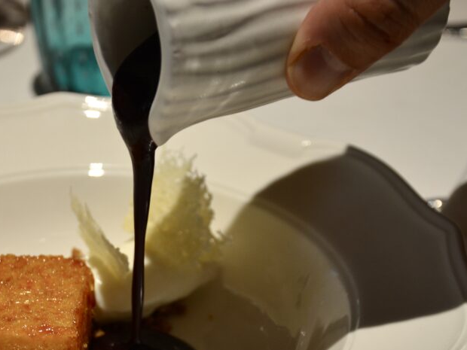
distance camera to the golden fried bread cube	35.0 cm
the cream quenelle depth value	40.0 cm
farther object (the spot at pixel [392, 276] | the spot at pixel [318, 83])	The spot at pixel [392, 276]
measured depth of the spot at pixel [413, 206]	38.7 cm
camera-to-spot at pixel [4, 313] distance	35.5 cm
